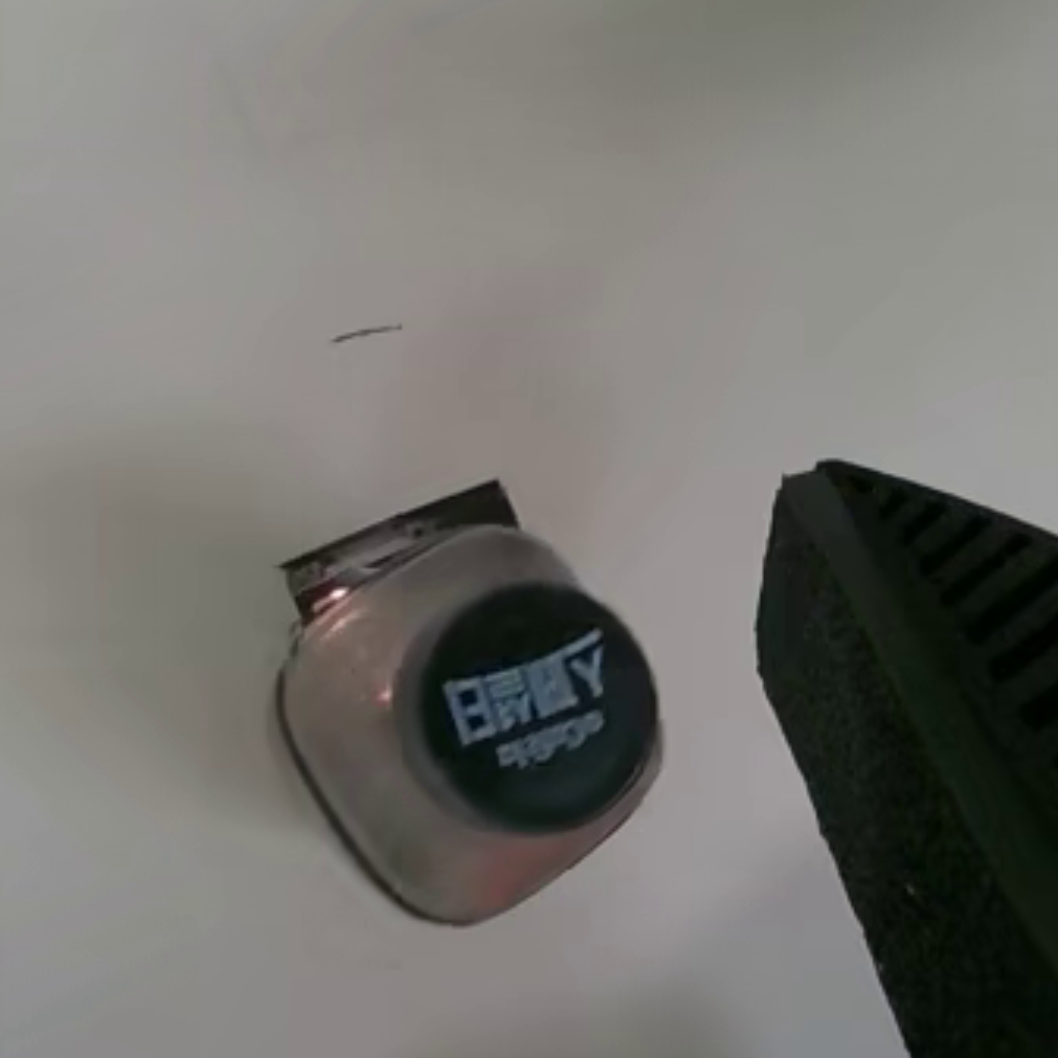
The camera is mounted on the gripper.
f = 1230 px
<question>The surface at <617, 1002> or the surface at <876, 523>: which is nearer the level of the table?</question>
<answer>It's the surface at <617, 1002>.</answer>
